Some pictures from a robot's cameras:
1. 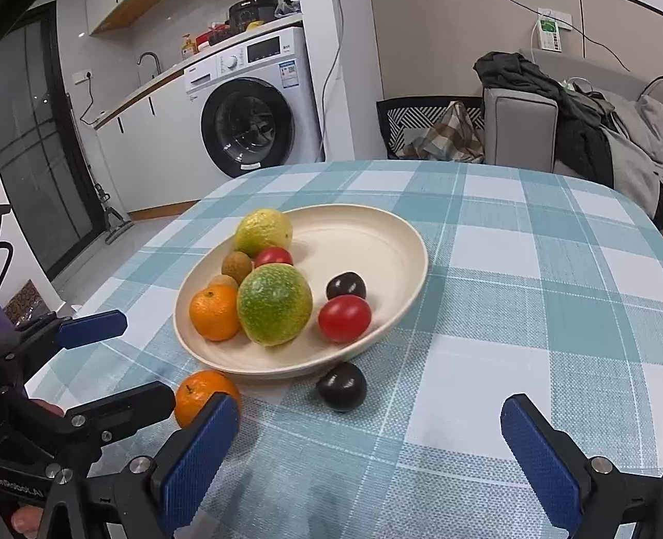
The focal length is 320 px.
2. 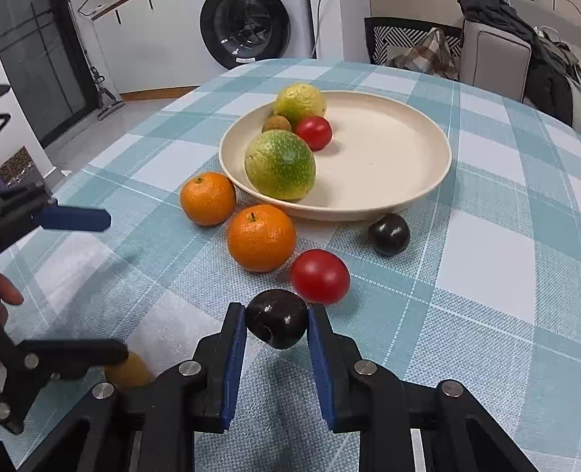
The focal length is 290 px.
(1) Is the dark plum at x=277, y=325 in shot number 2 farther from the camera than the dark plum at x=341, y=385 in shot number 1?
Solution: No.
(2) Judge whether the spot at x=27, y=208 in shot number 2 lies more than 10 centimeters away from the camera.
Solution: Yes.
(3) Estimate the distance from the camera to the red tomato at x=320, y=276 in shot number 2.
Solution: 14.4 centimeters.
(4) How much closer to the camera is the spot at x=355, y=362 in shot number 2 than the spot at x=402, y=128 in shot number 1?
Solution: 142.4 centimeters.
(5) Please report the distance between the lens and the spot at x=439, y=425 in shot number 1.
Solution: 14.0 centimeters.
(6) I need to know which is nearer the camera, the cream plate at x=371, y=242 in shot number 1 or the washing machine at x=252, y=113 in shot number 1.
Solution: The cream plate.
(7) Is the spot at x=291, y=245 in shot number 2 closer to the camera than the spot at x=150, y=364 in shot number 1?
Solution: Yes.
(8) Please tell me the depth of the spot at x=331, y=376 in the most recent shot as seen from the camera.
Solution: 7.8 centimeters.
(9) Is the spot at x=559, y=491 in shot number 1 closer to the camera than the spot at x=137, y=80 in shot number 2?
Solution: Yes.
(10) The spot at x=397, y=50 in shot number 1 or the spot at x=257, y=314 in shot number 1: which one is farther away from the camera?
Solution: The spot at x=397, y=50 in shot number 1.
